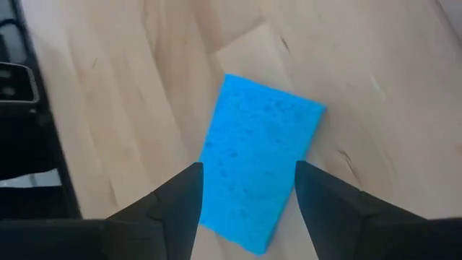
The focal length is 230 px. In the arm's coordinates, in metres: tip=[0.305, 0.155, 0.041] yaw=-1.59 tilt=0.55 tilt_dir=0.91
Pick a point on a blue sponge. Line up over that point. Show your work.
Blue sponge: at (265, 120)
Spot straight below the gripper: (272, 160)
Error right in the picture: about -0.003 m
Error up in the picture: about 0.024 m
Picture right, in the arm's axes = (cos(yaw), sin(yaw)) = (cos(-1.59), sin(-1.59)) = (-0.019, -1.000)
Picture up, in the arm's axes = (-sin(yaw), cos(yaw)) = (1.000, -0.019)
Move = error right * picture right + error up * picture up = -0.003 * (-0.019, -1.000) + 0.024 * (1.000, -0.019) = (0.024, 0.003) m
Target = tip + move = (0.305, 0.155) + (0.024, 0.003) = (0.329, 0.158) m
Length of the move = sqrt(0.024^2 + 0.003^2) = 0.024 m
Already lined up (within 0.02 m)? 0.024 >= 0.02, so no
